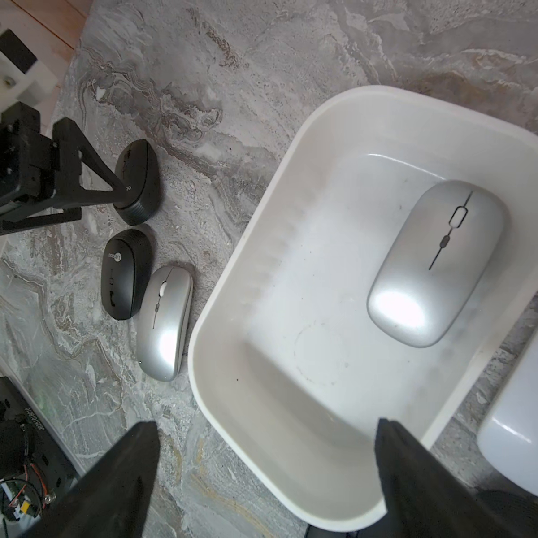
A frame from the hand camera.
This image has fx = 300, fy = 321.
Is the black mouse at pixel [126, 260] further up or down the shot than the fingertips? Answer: The black mouse at pixel [126, 260] is further up in the shot.
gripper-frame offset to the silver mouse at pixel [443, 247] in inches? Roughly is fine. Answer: It needs 5 inches right, 0 inches up and 5 inches forward.
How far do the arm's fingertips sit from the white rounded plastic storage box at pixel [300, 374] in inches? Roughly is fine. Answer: About 7 inches from the white rounded plastic storage box.
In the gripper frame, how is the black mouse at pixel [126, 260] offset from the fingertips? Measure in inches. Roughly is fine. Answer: The fingertips will meet the black mouse at pixel [126, 260] after a gripper-frame move of 6 inches left, 2 inches down and 9 inches forward.
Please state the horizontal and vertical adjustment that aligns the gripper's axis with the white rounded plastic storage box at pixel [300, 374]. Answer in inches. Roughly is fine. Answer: The sideways and vertical offset from the gripper's axis to the white rounded plastic storage box at pixel [300, 374] is 1 inch right and 4 inches down.
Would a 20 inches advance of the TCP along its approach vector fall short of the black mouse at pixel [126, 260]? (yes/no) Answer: no
